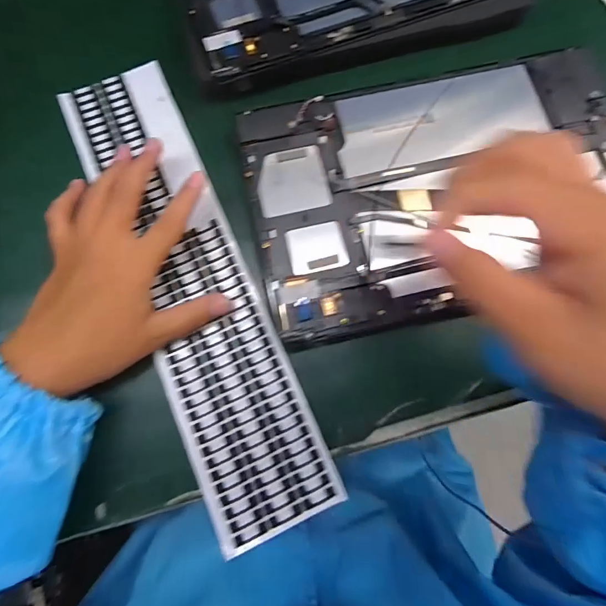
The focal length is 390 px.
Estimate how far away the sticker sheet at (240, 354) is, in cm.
25.3
